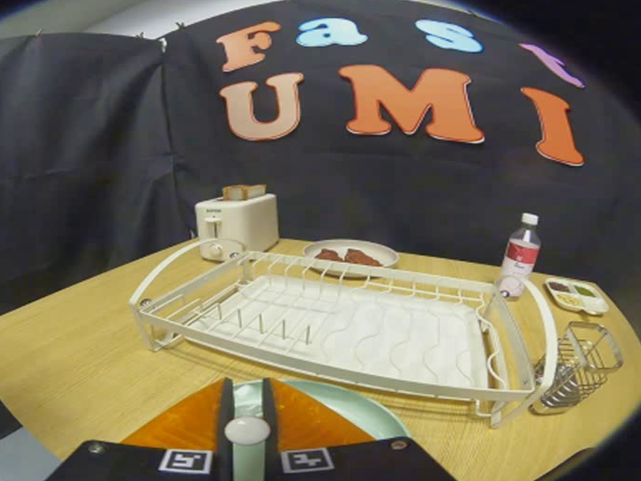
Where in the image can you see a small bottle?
(520, 252)

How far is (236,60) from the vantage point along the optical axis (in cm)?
80.9

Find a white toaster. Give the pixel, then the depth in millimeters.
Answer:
(237, 218), 604 millimeters

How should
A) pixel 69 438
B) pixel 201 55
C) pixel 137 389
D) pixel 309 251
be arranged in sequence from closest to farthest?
1. pixel 69 438
2. pixel 137 389
3. pixel 309 251
4. pixel 201 55

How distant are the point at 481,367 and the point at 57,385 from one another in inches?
19.24

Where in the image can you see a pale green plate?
(372, 412)

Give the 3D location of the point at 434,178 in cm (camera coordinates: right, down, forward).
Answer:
(28.7, -17.8, 70.9)

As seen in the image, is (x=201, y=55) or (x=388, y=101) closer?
(x=388, y=101)

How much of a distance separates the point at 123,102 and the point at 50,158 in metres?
0.37

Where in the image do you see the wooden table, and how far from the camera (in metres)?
(71, 360), 0.251 metres

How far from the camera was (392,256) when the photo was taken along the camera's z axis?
677 mm

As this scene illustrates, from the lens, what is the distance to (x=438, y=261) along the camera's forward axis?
73.1cm

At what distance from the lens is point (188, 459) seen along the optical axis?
0.181ft

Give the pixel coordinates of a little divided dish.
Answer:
(576, 296)

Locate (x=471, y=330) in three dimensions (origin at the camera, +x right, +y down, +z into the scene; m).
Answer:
(0.229, 0.136, 0.393)

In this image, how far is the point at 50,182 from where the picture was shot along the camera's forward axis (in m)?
0.65

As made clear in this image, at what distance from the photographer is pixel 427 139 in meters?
0.69

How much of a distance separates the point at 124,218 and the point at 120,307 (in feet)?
2.23

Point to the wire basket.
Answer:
(578,369)

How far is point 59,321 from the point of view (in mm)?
332

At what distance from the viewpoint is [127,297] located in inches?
17.47

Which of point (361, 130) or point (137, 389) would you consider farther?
point (361, 130)

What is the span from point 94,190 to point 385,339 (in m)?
0.98
